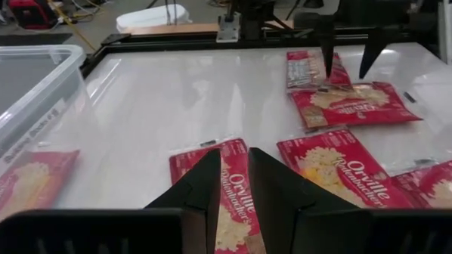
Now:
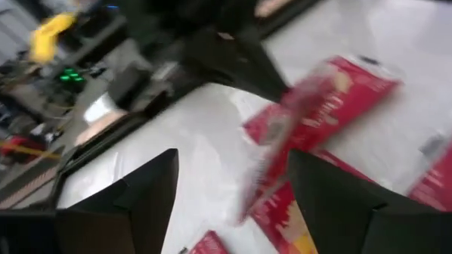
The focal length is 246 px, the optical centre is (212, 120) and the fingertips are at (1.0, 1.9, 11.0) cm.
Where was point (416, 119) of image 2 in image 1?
[420, 144]
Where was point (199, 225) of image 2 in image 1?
[232, 132]
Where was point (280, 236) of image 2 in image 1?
[295, 162]
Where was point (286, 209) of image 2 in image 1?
[306, 151]
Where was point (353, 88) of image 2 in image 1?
[386, 106]
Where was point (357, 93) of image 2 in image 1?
[388, 110]
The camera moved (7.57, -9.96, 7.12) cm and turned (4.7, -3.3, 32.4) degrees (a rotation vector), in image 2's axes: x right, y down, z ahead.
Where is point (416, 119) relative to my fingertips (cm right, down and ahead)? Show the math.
In image 1: (420, 144)
Lens distortion: small
Without the rotation = (420, 144) rotated by (-4.7, 3.3, -32.4) degrees = (428, 40)
Disparity in y = 40 − 119 = -79 px
Pixels from centre = 40 − 120 = -80 px
Depth = (focal length × move down − pixels from centre × move ahead) / disparity = (246 × (-9.96) − (-80) × 7.12) / (-79) = (-2450.16 − (-569.6)) / (-79) = -1880.56 / (-79) = 23.8 cm
Right of the camera ≈ 20.0 cm
Down from the camera ≈ -0.1 cm
From the fingertips = (right, down, depth) − fingertips = (20.0, -0.1, 23.8) − (1.0, 1.9, 11.0) = (19.0, -2.0, 12.8) cm
Between the fingers? no
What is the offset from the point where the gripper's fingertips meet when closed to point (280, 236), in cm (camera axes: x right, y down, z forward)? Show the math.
In image 1: (295, 162)
Lens distortion: small
Without the rotation = (295, 162) rotated by (-4.7, 3.3, -32.4) degrees = (327, 126)
Disparity in y = 126 − 236 = -110 px
Pixels from centre = 126 − 120 = 6 px
Depth = (focal length × move down − pixels from centre × move ahead) / disparity = (246 × (-9.96) − 6 × 7.12) / (-110) = (-2450.16 − 42.72) / (-110) = -2492.88 / (-110) = 22.7 cm
Right of the camera ≈ 6.2 cm
Down from the camera ≈ 10.8 cm
From the fingertips = (right, down, depth) − fingertips = (6.2, 10.8, 22.7) − (1.0, 1.9, 11.0) = (5.2, 8.9, 11.7) cm
Between the fingers? no
